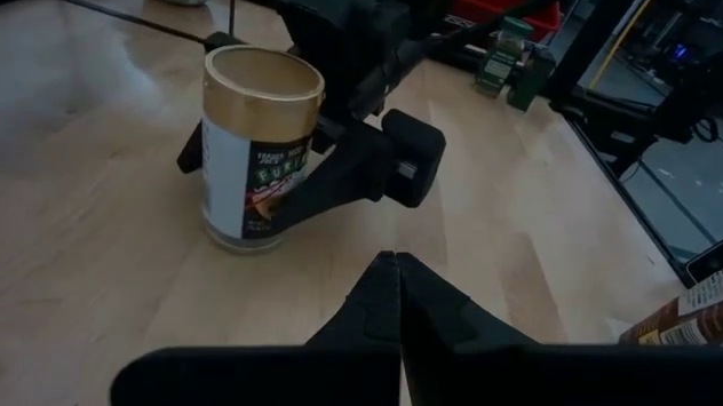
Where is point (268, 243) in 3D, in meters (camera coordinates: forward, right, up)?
(0.242, -0.061, -0.026)

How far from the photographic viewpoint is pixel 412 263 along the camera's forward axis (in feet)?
0.32

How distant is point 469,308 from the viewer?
0.07m

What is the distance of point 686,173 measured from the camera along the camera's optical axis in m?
2.87

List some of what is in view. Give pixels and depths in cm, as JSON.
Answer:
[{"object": "jar", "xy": [261, 146], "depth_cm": 18.9}]

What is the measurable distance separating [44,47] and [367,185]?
349 millimetres

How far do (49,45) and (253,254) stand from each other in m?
0.32

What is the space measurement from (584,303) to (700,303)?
0.08 m

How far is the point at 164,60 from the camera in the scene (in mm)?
392

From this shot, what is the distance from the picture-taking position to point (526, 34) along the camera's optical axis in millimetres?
526

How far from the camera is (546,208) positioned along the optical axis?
38.0 centimetres

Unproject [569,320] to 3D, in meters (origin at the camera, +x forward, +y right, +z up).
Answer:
(0.272, 0.155, -0.088)

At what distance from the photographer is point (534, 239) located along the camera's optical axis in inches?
13.22

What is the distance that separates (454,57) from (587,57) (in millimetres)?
219

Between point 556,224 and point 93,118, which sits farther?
point 556,224

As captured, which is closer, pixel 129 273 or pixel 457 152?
pixel 129 273

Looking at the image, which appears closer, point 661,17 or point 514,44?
point 514,44

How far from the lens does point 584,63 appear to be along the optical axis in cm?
61.6
